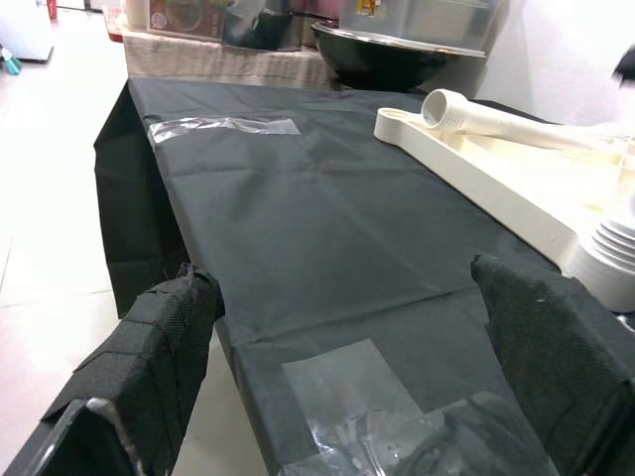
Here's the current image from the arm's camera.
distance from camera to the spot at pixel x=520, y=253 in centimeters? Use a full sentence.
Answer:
In this image, the depth of the spot at pixel x=520, y=253 is roughly 34.4cm.
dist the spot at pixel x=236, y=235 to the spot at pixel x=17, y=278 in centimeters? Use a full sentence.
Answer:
The spot at pixel x=236, y=235 and the spot at pixel x=17, y=278 sit about 116.7cm from each other.
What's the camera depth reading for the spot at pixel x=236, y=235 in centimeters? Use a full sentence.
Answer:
The image puts the spot at pixel x=236, y=235 at a depth of 28.2cm.
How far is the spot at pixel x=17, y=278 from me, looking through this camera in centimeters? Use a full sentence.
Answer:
The distance between the lens and the spot at pixel x=17, y=278 is 112.0cm.
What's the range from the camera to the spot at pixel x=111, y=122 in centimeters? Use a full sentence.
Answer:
Seen from the camera, the spot at pixel x=111, y=122 lies at a depth of 61.9cm.
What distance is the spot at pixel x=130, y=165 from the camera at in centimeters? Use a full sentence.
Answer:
The distance from the camera to the spot at pixel x=130, y=165 comes out to 66.1cm.
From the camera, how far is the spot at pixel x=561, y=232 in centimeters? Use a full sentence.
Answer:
The estimated depth of the spot at pixel x=561, y=232 from the camera is 33.3cm.
